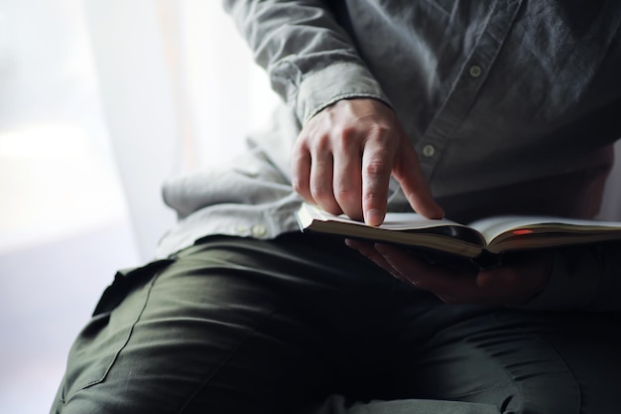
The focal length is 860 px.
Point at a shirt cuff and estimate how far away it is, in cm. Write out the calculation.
Position in the image: (335, 88)
Edge pixels: (296, 98), (374, 78)
Size in pixels = √((374 - 296)² + (98 - 78)²) = 81 px
Actual size ≈ 9.0 cm
Depth = focal length × actual size / size in pixels = 860 × 9.0 / 81 = 95.6 cm
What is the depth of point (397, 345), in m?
1.025
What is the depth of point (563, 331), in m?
0.960
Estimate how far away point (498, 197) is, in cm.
107.2
